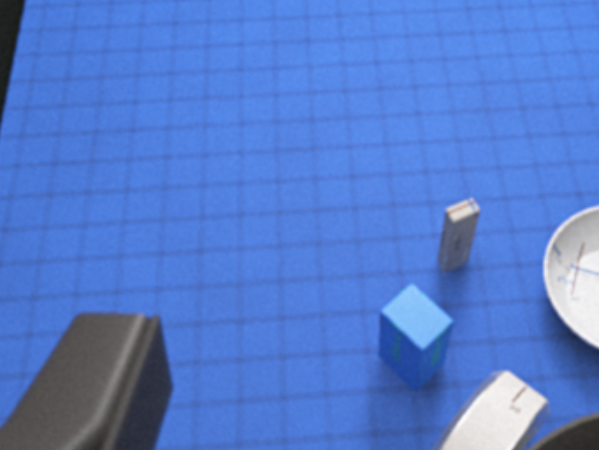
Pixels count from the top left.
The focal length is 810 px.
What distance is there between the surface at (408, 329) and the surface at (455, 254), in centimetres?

9.2

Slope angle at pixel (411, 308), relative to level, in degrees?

0

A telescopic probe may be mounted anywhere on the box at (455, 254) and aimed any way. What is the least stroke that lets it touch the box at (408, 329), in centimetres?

4.8

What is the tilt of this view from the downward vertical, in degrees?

31

